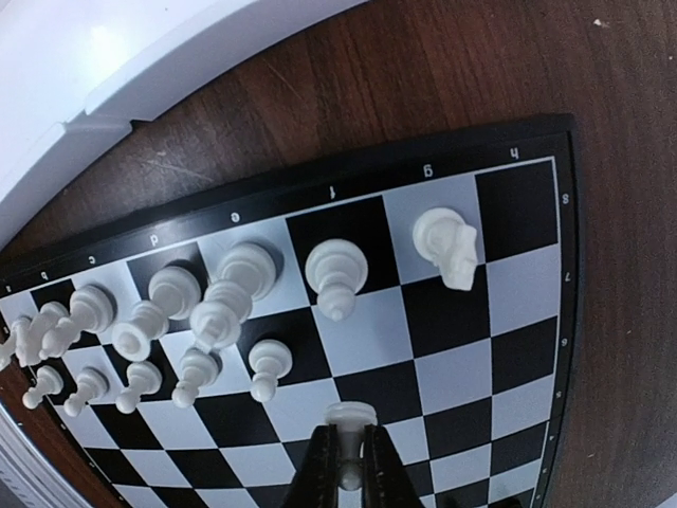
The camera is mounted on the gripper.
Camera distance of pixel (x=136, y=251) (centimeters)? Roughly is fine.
11 centimeters
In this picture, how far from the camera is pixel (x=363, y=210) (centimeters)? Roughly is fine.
11 centimeters
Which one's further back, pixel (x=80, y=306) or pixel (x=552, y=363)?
pixel (x=552, y=363)
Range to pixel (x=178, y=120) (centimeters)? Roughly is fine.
12 centimeters
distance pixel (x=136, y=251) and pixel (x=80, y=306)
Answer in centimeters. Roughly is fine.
3 centimeters
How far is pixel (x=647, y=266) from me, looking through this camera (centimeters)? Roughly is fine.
14 centimeters
